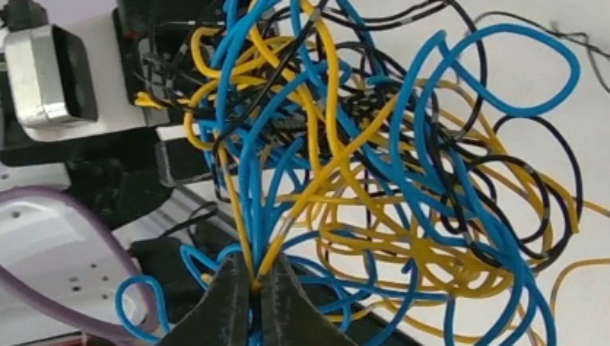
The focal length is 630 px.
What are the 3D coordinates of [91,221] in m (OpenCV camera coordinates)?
(-0.147, 0.033, 0.424)

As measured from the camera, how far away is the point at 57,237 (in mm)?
425

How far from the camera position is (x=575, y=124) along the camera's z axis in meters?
0.446

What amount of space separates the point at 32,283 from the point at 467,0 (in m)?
0.438

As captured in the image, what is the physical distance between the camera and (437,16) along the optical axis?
527 millimetres

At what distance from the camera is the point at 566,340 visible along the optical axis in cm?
45.3

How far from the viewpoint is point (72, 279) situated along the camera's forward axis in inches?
21.64

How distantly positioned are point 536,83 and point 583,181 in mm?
78

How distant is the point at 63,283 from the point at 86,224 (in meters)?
0.156

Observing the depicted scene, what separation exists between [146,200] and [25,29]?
0.186 metres

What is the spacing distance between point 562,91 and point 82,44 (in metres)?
0.319

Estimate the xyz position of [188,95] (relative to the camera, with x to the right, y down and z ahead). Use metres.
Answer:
(-0.061, -0.040, 0.326)

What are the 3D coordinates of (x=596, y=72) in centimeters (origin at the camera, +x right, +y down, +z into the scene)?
(19.4, -6.7, 43.5)

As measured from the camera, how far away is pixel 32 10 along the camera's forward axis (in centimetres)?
28.3

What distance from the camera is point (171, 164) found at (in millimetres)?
298

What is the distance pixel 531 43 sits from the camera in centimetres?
46.9

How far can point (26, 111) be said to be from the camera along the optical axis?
270mm
